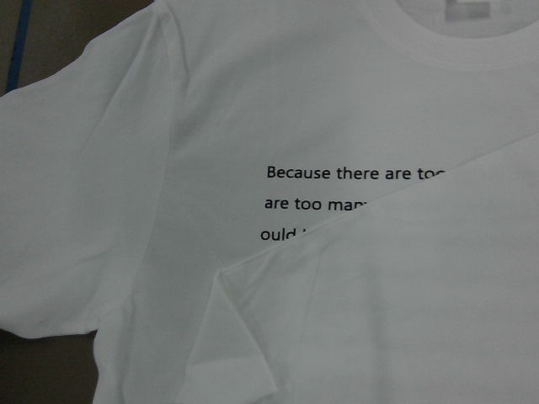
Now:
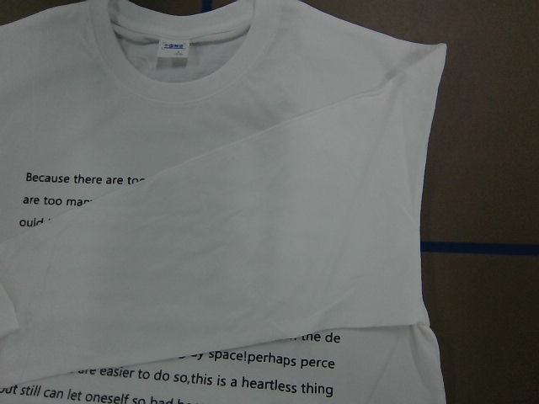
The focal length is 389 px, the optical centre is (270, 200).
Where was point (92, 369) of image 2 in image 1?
out of view
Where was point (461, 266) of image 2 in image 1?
out of view
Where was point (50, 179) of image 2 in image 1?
[303, 175]
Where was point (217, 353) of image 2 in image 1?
out of view
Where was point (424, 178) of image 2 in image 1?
out of view
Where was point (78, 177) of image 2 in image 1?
[343, 170]
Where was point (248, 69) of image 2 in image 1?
out of view
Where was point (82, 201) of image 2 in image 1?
[352, 204]
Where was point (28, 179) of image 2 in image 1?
[270, 175]
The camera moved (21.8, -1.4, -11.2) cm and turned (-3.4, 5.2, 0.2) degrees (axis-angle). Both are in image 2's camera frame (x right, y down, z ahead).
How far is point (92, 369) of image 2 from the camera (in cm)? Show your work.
Match in image 1: out of view, so can't triangulate
Depth ≈ 36.6 cm
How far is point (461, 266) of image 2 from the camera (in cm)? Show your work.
Match in image 1: out of view, so can't triangulate
Depth ≈ 35.8 cm
